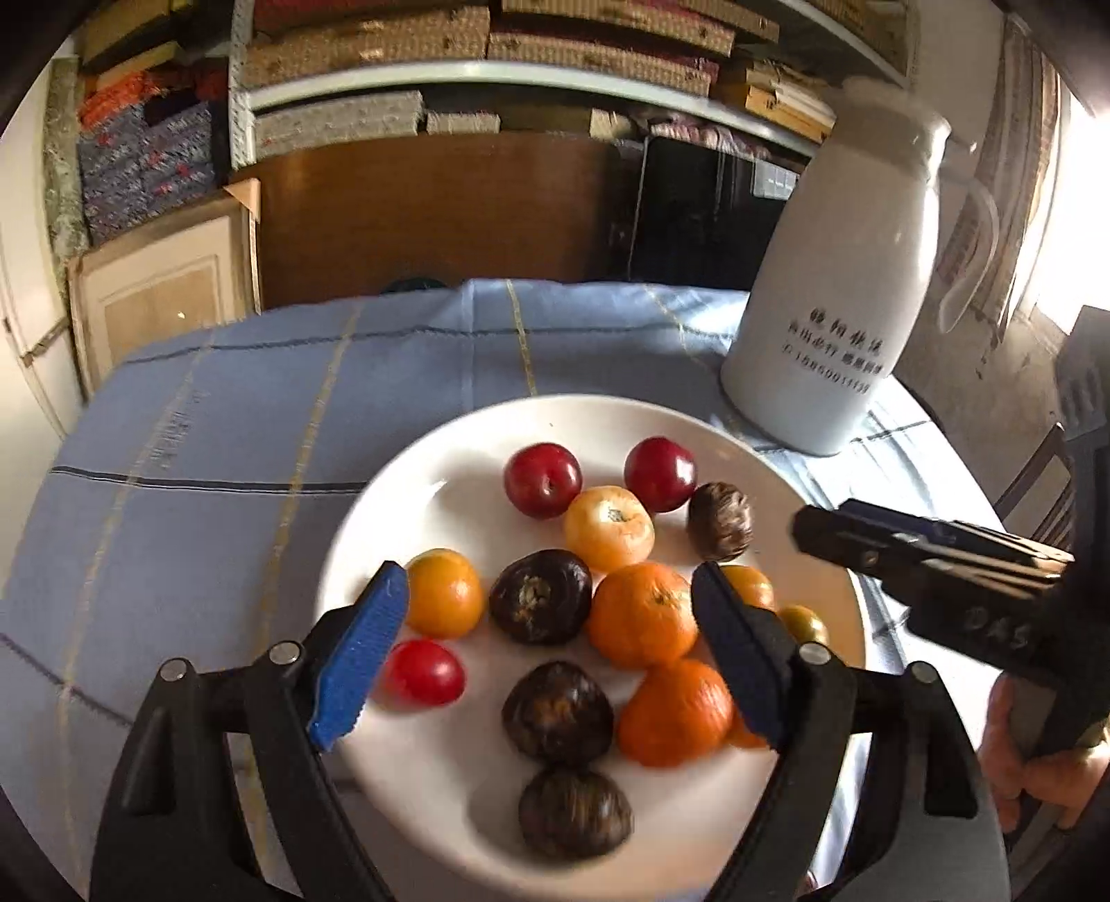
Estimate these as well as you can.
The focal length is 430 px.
Of the pale yellow-orange fruit at pixel <609, 526> and the tall white jug, the one with the larger depth is the tall white jug.
Checking the dark brown fruit at pixel <542, 596> against the light blue cloth, the one with less depth is the dark brown fruit.
Straight-line distance, the white plate at pixel <431, 472> to the small red fruit at pixel <423, 671>: 0.104 m.
The white plate has a depth from the camera of 0.211 m.
